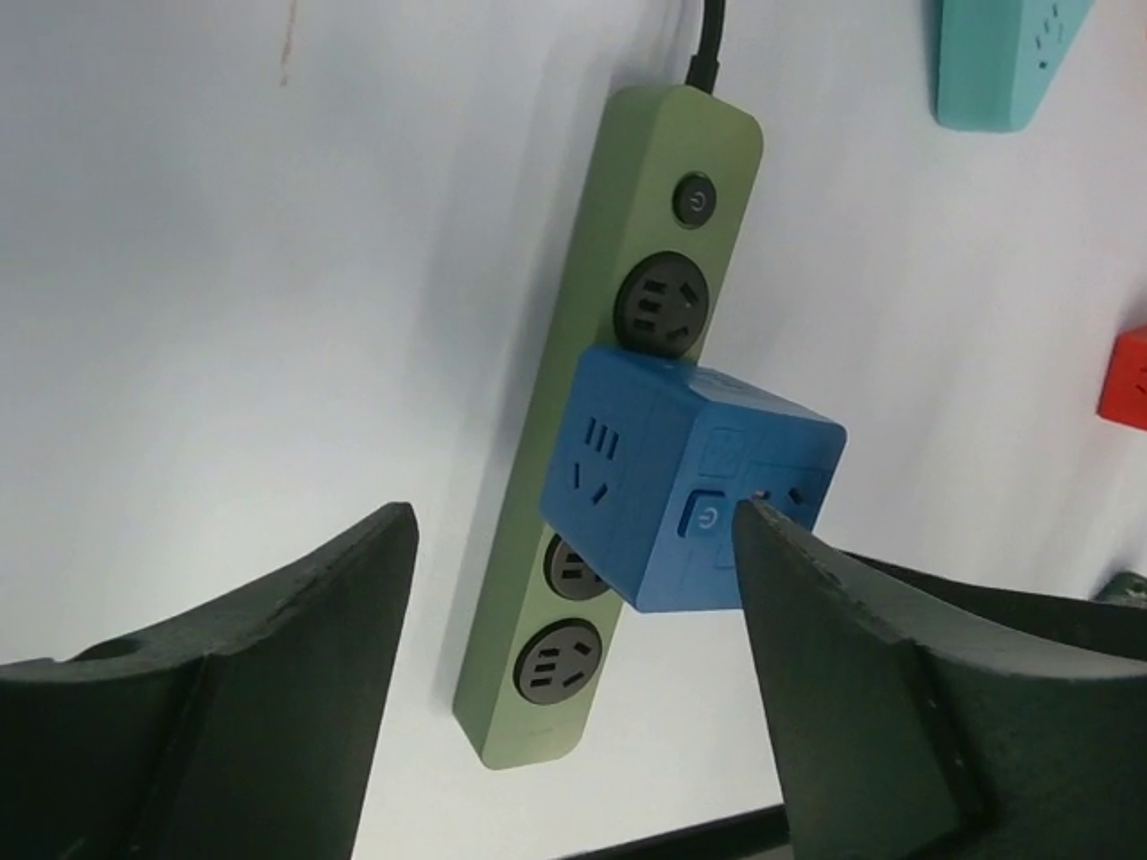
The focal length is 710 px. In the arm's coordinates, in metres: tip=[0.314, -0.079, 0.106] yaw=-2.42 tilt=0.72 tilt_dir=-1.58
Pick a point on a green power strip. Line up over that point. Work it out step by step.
Green power strip: pixel (671, 142)
Where the gripper would land: (429, 387)
Error right in the picture ~ 0.071 m
Error up in the picture ~ 0.070 m
Picture right, in the arm's axes = (cos(yaw), sin(yaw)) = (cos(-2.42), sin(-2.42)) = (-0.751, -0.661)
Picture up, in the arm's axes = (-sin(yaw), cos(yaw)) = (0.661, -0.751)
Move = error right * picture right + error up * picture up = 0.071 * (-0.751, -0.661) + 0.070 * (0.661, -0.751) = (-0.007, -0.100) m
Target = tip + move = (0.314, -0.079) + (-0.007, -0.100) = (0.307, -0.179) m
Distance to move = sqrt((-0.007)**2 + (-0.100)**2) = 0.100 m
Lined up before moving (within 0.02 m)? 0.100 >= 0.02, so no
